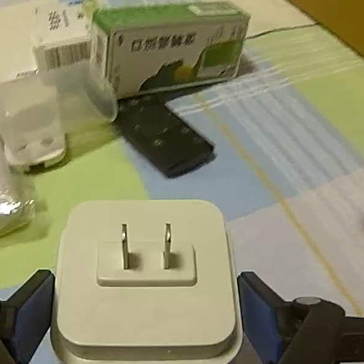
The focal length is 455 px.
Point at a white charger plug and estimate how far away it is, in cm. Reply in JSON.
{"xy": [146, 287], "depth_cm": 13.1}
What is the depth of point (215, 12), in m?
0.308
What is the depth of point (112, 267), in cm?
13.3
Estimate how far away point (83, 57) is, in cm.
33.3
